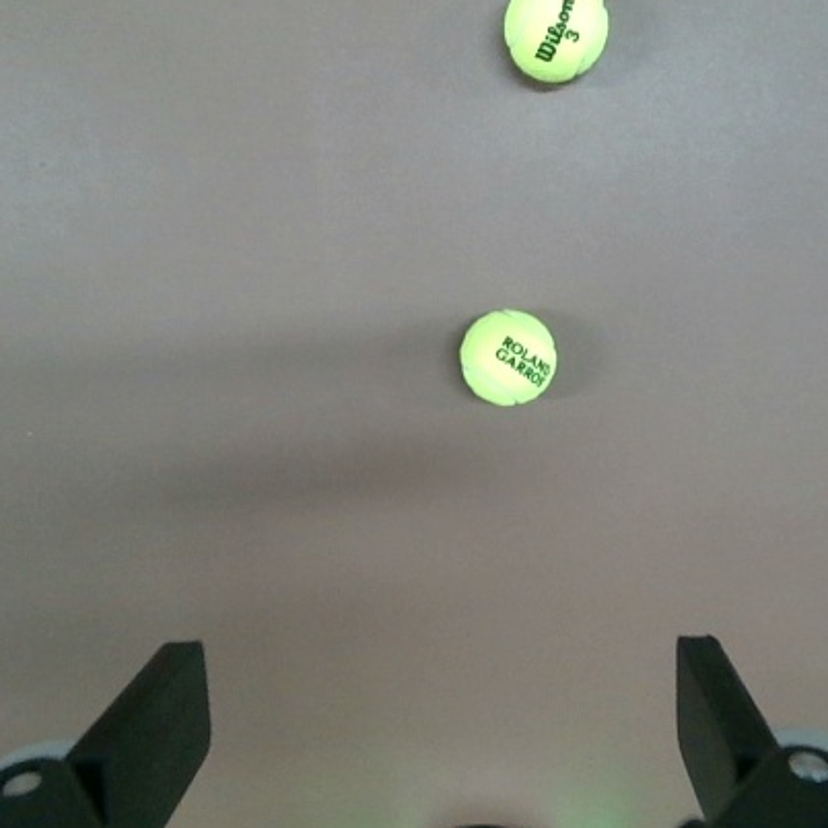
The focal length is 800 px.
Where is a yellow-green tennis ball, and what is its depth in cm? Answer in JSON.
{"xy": [505, 353], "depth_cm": 55.2}
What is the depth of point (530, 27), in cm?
51.1
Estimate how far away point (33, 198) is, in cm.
59.1
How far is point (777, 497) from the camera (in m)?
0.626
